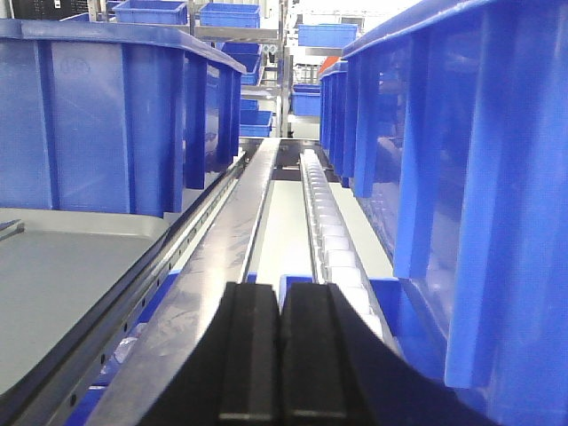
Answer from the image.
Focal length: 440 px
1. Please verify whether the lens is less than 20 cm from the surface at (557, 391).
Yes.
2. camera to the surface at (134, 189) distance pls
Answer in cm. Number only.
36.6
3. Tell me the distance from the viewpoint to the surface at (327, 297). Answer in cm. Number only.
9.9
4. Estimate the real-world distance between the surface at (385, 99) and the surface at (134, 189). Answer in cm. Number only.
22.0
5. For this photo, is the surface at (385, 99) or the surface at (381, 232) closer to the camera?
surface at (385, 99)
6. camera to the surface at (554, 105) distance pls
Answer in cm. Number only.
13.7
